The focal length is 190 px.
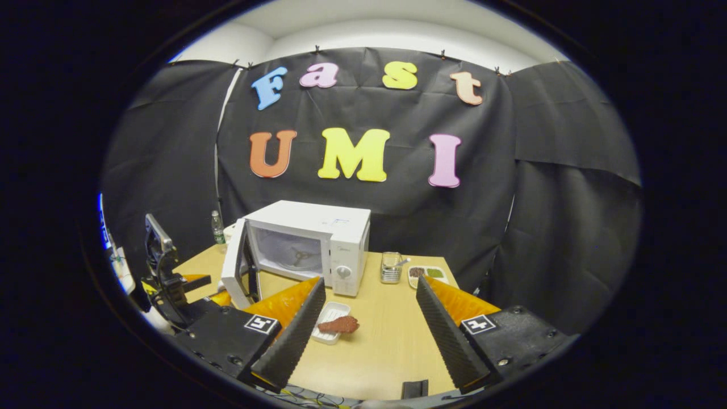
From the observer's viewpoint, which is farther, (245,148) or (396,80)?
(245,148)

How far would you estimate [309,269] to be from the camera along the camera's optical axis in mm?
624

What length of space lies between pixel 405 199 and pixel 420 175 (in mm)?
158

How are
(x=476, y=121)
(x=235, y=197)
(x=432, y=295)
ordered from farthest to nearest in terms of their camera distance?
1. (x=235, y=197)
2. (x=476, y=121)
3. (x=432, y=295)

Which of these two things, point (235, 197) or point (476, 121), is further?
point (235, 197)

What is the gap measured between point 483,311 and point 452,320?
0.022 m

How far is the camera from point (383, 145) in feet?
2.897

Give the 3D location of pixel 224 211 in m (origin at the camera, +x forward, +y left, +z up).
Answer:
(0.997, 1.011, -0.015)

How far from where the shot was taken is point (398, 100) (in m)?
0.795

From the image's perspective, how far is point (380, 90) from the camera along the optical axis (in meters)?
0.786

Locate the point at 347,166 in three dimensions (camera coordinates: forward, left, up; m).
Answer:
(0.929, 0.101, 0.258)

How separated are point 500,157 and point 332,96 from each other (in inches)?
39.65

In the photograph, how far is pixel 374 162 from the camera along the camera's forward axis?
0.908 meters

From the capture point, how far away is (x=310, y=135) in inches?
34.58

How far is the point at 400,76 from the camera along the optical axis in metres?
0.739

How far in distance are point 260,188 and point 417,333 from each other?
1123 millimetres

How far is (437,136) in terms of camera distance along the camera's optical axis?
2.642 feet

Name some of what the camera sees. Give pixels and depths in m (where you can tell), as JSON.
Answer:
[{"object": "wooden table", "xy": [392, 341], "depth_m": 0.361}, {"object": "divided dish", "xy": [428, 271]}, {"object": "food", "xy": [339, 325], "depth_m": 0.345}, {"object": "wire basket", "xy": [392, 267]}]
